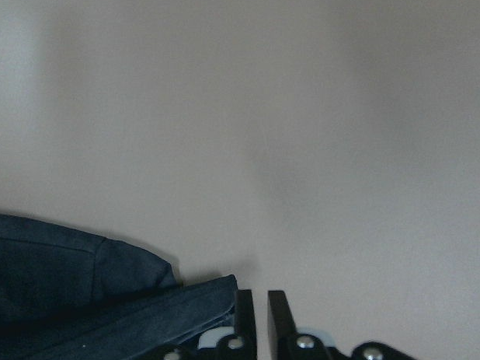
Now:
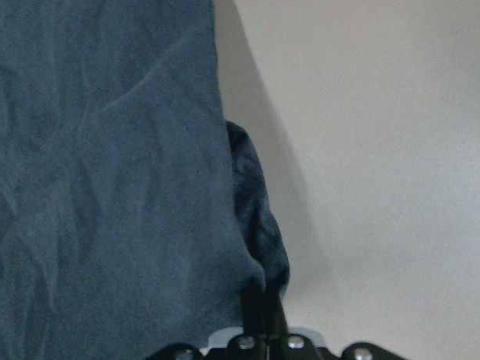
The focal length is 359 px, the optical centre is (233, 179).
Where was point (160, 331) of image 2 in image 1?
out of view
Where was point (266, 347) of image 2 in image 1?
on the gripper
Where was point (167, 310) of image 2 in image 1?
out of view
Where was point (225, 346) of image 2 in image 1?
on the gripper
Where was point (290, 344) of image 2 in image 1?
on the gripper
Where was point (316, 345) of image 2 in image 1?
on the gripper
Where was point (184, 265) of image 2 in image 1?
out of view
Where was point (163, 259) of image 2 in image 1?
out of view
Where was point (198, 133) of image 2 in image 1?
out of view
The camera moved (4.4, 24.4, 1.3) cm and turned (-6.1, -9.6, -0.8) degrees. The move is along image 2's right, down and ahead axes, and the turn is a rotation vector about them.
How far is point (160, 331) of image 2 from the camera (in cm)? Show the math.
In image 1: out of view, so can't triangulate
Depth by eye ≈ 16.6 cm
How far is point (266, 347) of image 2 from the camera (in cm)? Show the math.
In image 1: it moves with the camera, so can't triangulate
Depth by eye ≈ 10.9 cm
